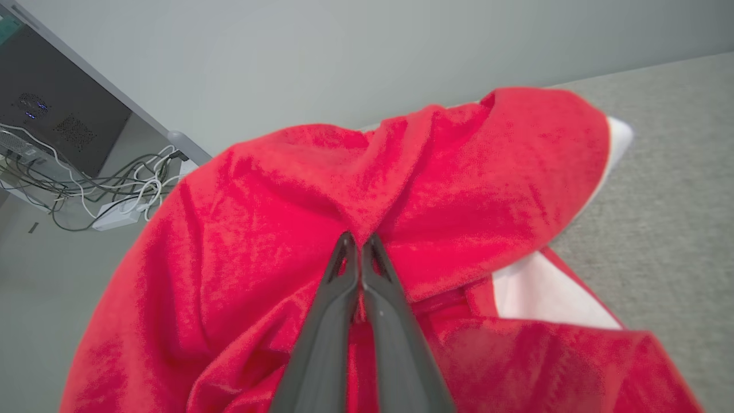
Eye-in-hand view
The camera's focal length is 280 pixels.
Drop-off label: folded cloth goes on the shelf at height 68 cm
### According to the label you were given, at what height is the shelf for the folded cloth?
68 cm

### Is the spot at (266, 14) further away from the camera than the spot at (129, 176)?
no

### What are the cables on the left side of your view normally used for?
They are normally used to carry power or data to electronic devices.

### Which sits in front relative to the camera, the garment @ (275, 190) or the spot at (174, 171)? Use a full sentence.
When the garment @ (275, 190) and the spot at (174, 171) are compared by distance to the camera, the closer is the garment @ (275, 190).

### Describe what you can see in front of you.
My gripper's two dark fingers are at a bunched-up piece of soft cloth with some white showing at its edges. Behind it are a pale panel and a grey textured surface. On the left, there is a tangle of cables near a dark box-like device.

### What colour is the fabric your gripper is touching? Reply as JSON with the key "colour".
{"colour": "red"}

